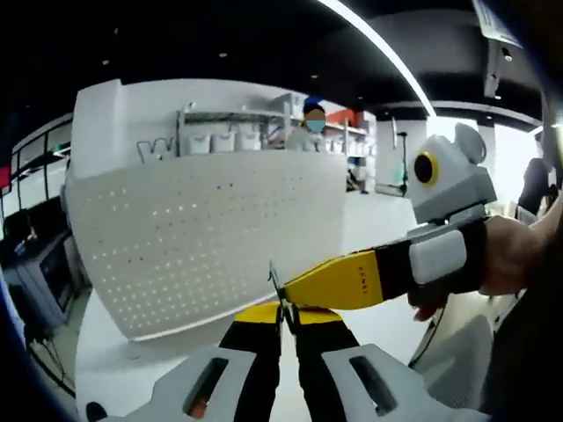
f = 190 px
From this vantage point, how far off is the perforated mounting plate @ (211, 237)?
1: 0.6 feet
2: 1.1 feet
2

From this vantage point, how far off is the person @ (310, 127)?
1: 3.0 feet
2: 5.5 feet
2

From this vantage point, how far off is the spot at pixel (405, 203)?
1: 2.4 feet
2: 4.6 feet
2

